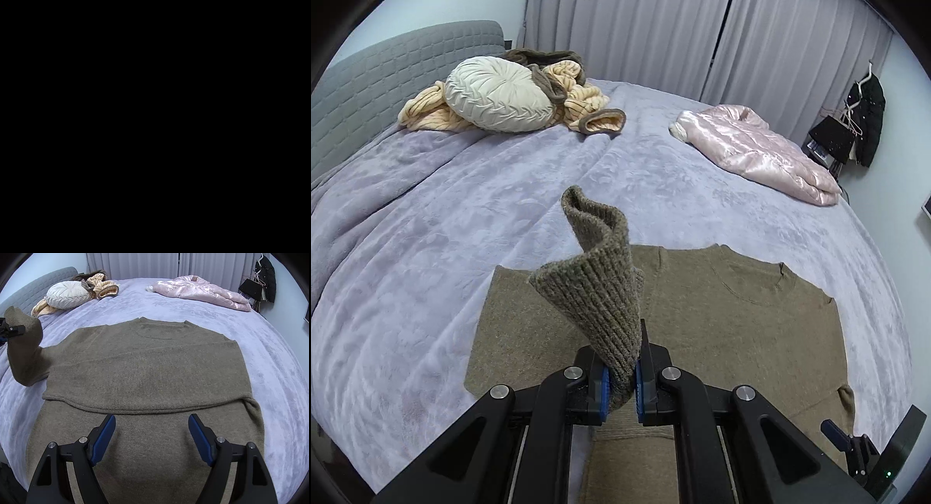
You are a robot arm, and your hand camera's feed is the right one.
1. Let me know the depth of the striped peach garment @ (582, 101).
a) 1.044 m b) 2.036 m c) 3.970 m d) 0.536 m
d
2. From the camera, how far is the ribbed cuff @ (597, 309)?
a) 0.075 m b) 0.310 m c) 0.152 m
a
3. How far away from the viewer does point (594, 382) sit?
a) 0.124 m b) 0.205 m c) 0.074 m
c
